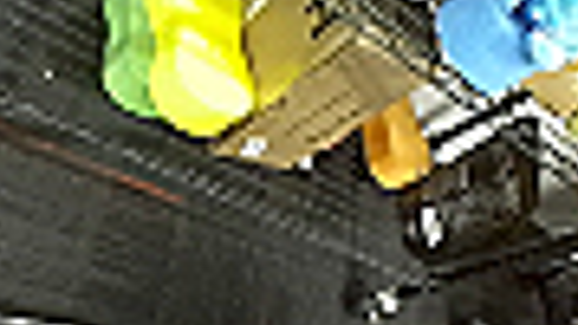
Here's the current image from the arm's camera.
Need the closer of pixel x=74, y=269 and pixel x=561, y=48 to the camera. The closer one is pixel x=561, y=48.
Need the closer of pixel x=444, y=237 and pixel x=237, y=81 to the camera. The closer one is pixel x=237, y=81.
What distance separates pixel x=35, y=178 from the camera? Somewhere near 90.2 centimetres.
What's the distance between pixel x=61, y=191 and pixel x=74, y=269? roughly 12.2 centimetres
